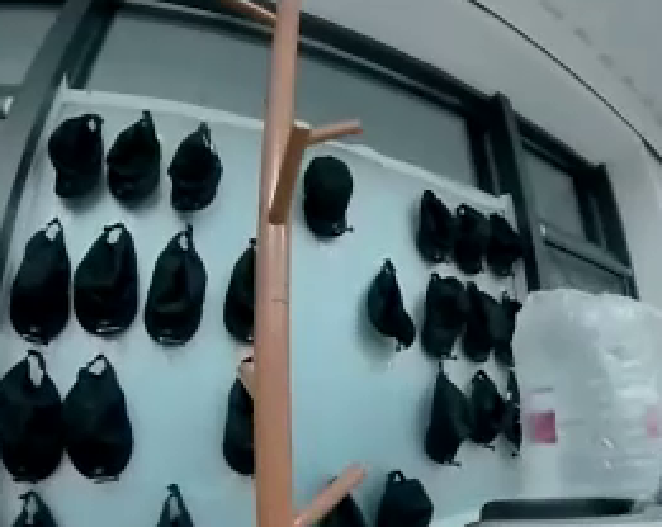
Input: How far would I have to move to get from pixel [69, 431] to pixel [599, 196] in a straight line in m?
Output: The distance is about 2.630 m.
Input: What's the distance between the rack at [277, 358] and pixel [566, 102] in m?
Output: Estimated: 2.048 m.
Input: What's the 3D distance pixel [442, 145] to pixel [36, 264] in m?
Output: Straight line: 1.496 m.
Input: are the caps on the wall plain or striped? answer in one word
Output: plain
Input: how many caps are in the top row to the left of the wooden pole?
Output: there are three caps in that row.
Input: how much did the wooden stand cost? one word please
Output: unknown
